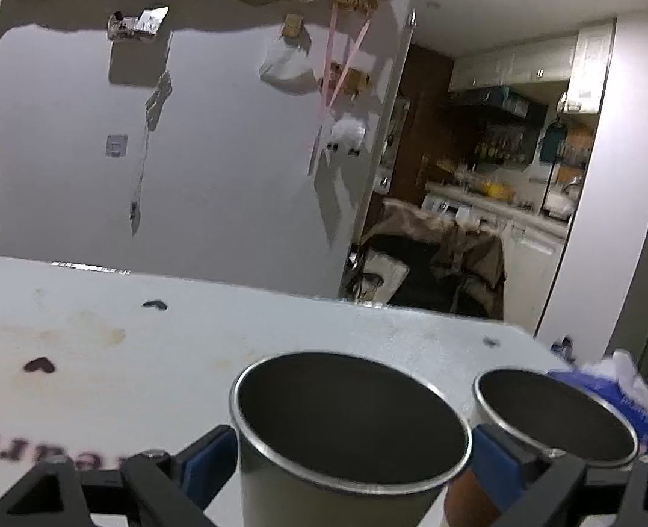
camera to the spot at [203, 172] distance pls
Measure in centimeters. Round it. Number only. 107
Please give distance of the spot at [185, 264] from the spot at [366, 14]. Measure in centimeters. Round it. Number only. 78
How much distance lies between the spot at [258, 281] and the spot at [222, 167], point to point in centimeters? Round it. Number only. 31
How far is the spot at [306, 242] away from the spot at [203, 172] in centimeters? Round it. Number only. 32
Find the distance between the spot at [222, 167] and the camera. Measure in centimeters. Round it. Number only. 108
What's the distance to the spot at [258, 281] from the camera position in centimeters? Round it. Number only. 117
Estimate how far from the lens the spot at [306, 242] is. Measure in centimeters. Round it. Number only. 116
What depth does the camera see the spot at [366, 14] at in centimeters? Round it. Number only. 101
